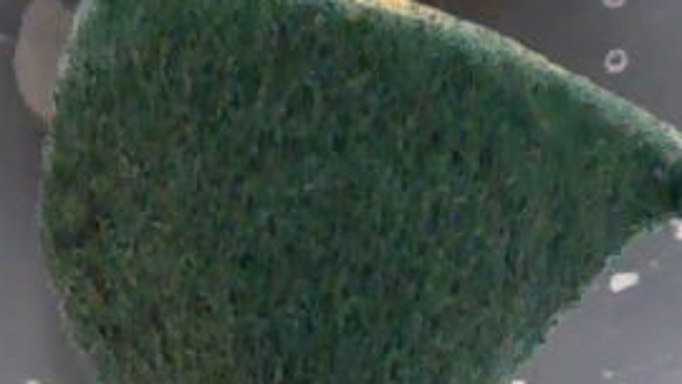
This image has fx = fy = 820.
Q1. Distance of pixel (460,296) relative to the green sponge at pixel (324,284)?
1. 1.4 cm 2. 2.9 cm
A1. 1.

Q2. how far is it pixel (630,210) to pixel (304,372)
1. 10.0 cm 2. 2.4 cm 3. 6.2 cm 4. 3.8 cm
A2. 4.

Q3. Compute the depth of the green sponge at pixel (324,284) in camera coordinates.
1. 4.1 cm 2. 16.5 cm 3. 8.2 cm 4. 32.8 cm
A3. 3.

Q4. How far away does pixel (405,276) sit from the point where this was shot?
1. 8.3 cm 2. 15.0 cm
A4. 1.

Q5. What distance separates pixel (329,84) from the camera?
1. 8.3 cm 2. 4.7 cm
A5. 1.

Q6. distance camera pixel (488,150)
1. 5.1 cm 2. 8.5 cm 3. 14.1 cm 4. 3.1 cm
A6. 2.

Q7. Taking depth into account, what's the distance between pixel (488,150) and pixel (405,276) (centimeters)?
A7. 1.5 cm.

